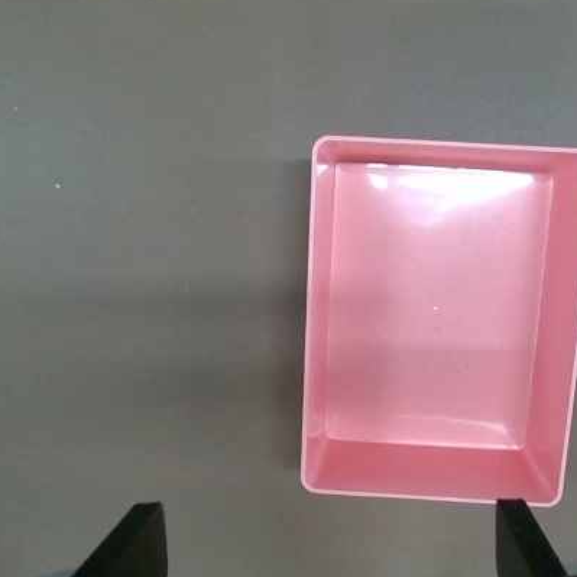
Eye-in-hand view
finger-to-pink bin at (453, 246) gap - 43.8 centimeters
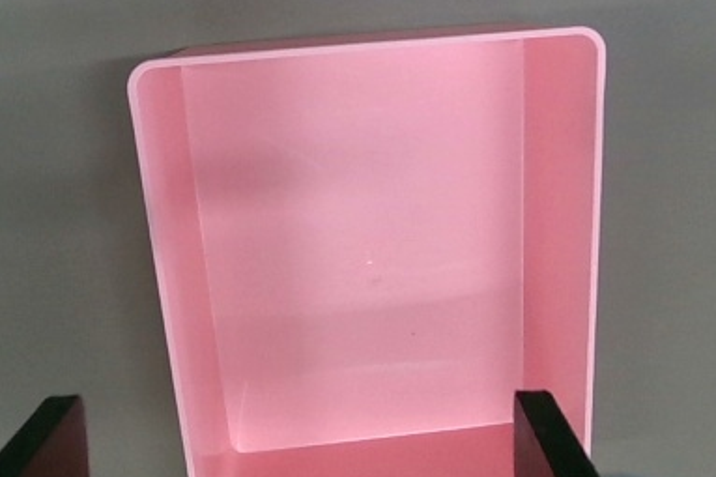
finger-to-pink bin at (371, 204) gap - 32.3 centimeters
